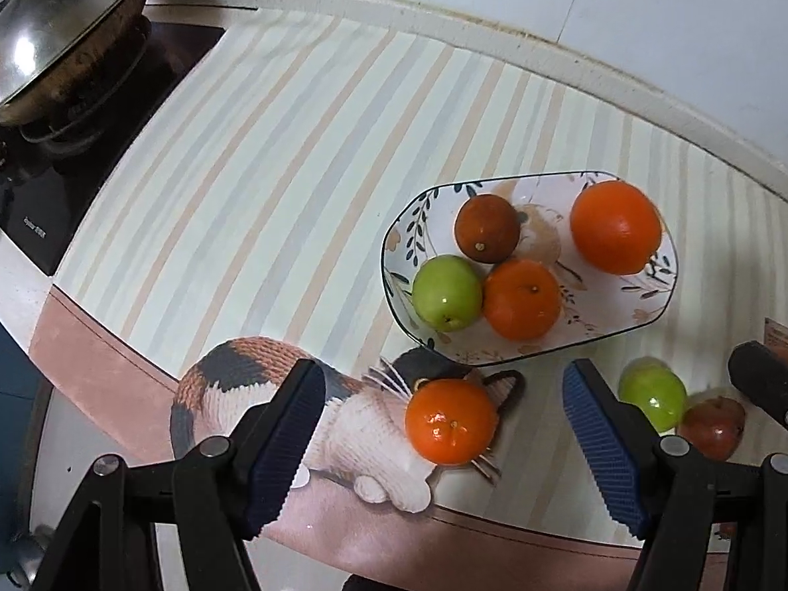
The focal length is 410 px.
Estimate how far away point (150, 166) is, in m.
0.36
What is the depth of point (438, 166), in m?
0.39
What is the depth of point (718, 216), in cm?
41.2
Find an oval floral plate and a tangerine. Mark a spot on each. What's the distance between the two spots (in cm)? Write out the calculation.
Oval floral plate: at (399, 230), depth ~ 33.5 cm
Tangerine: at (522, 300), depth ~ 29.0 cm
Offset in the image plane ~ 10.7 cm
Depth offset = 33.5 - 29.0 = 4.5 cm
Straight-line distance = sqrt(offset in the image plane**2 + depth offset**2) = sqrt(10.7**2 + 4.5**2) = 11.6 cm
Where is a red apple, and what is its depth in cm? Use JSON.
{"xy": [712, 426], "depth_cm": 26.4}
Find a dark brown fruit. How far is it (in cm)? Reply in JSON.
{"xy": [487, 228], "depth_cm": 30.8}
